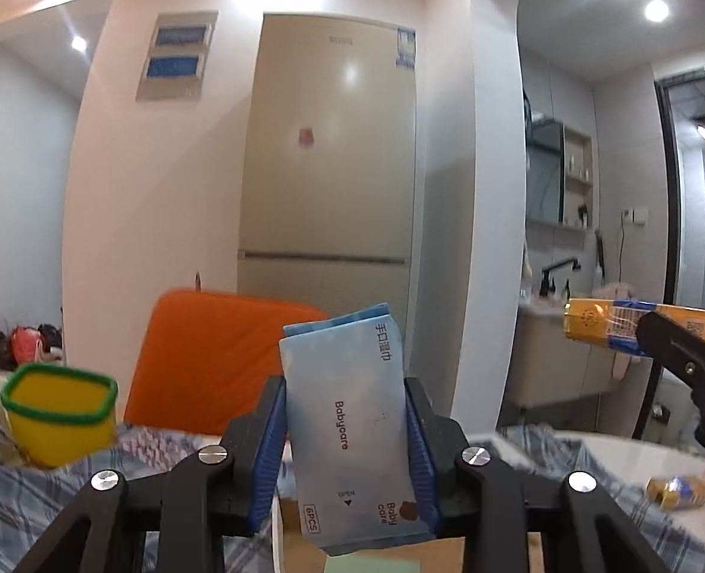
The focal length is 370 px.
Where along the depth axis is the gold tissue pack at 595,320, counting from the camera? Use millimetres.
152 millimetres
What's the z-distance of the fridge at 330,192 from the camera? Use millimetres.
1037 millimetres
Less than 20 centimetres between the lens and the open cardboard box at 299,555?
no
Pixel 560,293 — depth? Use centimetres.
178.5 centimetres
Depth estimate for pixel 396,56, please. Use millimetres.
1034 millimetres
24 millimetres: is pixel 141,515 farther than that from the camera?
yes
